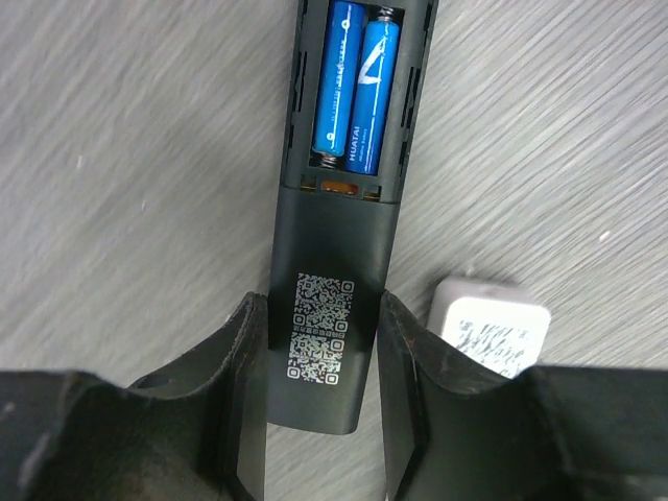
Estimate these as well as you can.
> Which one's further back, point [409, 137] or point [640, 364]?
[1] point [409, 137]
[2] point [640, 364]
2
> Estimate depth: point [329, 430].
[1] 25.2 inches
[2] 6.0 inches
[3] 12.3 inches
2
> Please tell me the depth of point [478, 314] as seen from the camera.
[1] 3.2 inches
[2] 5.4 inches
2
